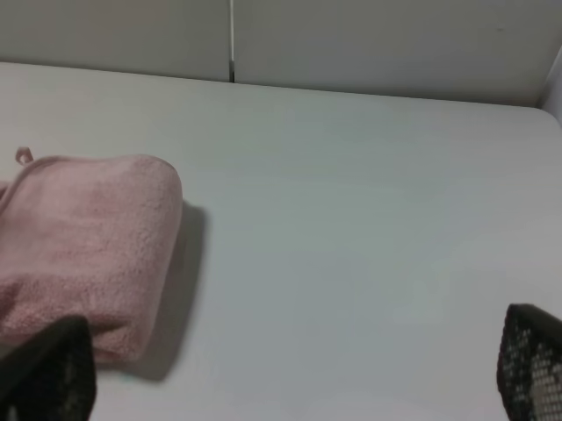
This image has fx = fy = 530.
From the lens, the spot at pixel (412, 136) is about 63cm away.
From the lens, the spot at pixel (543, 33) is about 63cm away.
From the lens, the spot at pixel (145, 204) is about 45cm away.
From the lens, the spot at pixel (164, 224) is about 44cm away.
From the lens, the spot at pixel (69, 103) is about 63cm away.
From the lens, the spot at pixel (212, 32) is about 64cm away.
